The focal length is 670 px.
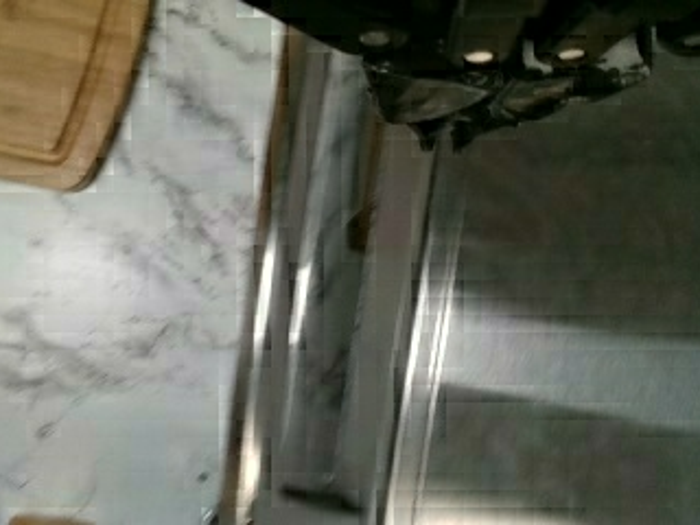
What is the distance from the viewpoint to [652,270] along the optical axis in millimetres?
265

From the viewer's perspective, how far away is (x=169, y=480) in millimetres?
445

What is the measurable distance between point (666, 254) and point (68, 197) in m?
0.344

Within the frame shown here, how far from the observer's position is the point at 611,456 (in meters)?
0.266

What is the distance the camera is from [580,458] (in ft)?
0.869

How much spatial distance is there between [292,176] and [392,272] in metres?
0.058

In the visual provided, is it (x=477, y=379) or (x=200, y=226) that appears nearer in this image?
(x=477, y=379)

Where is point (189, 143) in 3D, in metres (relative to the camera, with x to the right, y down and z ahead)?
(-0.106, -0.079, 0.441)

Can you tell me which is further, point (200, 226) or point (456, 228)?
point (200, 226)

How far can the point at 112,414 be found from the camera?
0.436 meters

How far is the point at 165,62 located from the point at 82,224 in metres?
0.118

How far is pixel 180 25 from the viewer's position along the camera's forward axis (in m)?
0.437

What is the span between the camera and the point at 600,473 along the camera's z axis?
26.6 cm

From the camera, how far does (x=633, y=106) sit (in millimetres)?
262

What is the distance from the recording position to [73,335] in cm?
43.0

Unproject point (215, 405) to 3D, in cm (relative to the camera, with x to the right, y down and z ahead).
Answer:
(-9.0, 9.6, 44.8)

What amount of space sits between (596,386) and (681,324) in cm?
4.1

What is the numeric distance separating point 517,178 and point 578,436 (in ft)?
0.335

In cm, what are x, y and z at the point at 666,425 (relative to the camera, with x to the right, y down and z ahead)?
(12.2, 6.3, 26.7)

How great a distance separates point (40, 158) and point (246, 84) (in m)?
0.138

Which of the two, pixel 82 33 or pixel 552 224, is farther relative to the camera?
pixel 82 33
